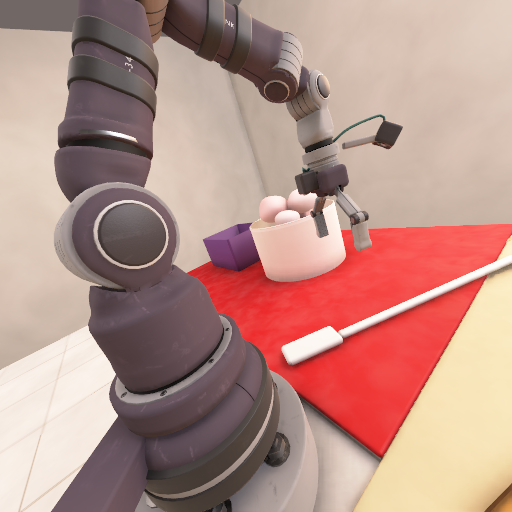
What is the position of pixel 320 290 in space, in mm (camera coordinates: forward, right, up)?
(507, 141, -76)

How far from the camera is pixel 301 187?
296mm

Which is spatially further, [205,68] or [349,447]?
[205,68]

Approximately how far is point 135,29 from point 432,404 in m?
0.409

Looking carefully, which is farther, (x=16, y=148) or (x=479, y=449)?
(x=16, y=148)

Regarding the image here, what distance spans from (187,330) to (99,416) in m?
0.372

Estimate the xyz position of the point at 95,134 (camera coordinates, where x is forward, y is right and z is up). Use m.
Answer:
(0.140, -0.097, 0.073)

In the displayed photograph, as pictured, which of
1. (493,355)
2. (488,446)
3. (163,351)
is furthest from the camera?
(493,355)

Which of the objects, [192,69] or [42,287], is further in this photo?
[192,69]

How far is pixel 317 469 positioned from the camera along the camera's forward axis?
210 mm

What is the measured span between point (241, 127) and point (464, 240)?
7.206 feet

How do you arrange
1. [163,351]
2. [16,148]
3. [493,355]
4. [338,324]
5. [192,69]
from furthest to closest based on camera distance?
[192,69]
[16,148]
[338,324]
[493,355]
[163,351]

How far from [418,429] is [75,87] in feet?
1.267

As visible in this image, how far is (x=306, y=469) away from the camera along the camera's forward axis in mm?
188

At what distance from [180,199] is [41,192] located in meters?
0.874

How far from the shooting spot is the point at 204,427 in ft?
0.510

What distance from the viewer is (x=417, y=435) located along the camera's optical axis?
0.707 ft

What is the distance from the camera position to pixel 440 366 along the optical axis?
26.9cm

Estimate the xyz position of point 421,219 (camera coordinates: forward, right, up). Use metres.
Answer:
(1.414, 1.012, 0.223)

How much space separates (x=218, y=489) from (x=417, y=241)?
24.75 inches

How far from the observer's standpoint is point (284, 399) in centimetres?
24.0

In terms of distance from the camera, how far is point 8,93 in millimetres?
1357

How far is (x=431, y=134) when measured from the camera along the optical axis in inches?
47.60
